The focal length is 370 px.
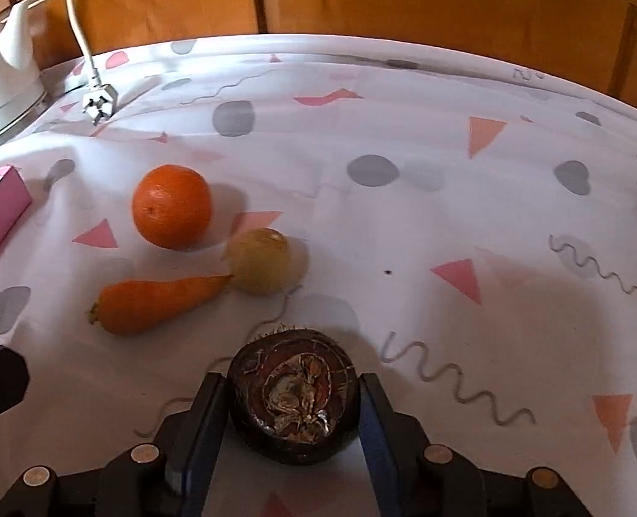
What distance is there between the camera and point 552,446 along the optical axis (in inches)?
4.13

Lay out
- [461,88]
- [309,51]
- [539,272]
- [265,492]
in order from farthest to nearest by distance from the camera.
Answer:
[309,51], [461,88], [539,272], [265,492]

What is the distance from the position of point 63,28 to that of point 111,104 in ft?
0.75

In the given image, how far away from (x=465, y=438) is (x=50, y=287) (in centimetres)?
19.4

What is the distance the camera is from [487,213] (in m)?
0.19

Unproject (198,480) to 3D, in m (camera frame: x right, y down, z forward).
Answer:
(-0.027, 0.051, 0.072)

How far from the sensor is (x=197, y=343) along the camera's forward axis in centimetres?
13.6

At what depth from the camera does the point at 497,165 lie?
0.695 ft

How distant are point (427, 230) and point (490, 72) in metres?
0.23

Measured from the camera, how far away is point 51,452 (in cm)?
9.9

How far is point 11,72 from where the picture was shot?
27.3cm

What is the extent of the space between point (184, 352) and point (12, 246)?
0.478ft

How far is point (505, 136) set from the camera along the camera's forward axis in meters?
0.21

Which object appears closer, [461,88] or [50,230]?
[50,230]

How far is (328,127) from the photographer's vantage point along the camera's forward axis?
8.96 inches

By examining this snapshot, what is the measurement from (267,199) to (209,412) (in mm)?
126

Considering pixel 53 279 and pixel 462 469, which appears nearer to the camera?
pixel 462 469

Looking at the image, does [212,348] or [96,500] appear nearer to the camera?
[96,500]

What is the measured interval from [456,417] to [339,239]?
9.5cm

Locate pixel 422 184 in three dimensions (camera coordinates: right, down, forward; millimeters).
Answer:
(59, -42, 204)

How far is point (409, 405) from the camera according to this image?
0.12 meters

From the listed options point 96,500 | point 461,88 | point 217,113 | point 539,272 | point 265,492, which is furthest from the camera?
point 461,88

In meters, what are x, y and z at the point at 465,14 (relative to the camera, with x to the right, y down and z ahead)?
(0.145, -0.236, 0.285)
